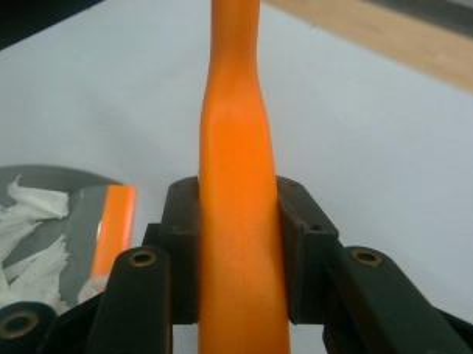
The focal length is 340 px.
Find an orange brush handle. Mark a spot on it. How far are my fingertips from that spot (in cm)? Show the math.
Where the fingertips would meet: pixel (230, 205), depth ≈ 11.2 cm
Orange brush handle: pixel (243, 319), depth ≈ 7.8 cm
Ahead = object depth - fingertip depth = 7.8 - 11.2 = -3.4 cm
Right of the fingertips ≈ 0.0 cm
Down from the fingertips ≈ 2.4 cm
Total distance = √(ahead² + right² + down²) = √((-3.4)² + 0.0² + 2.4²) = 4.2 cm
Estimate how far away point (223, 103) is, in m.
0.110
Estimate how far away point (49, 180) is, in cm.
21.2
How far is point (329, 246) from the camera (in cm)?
7.4
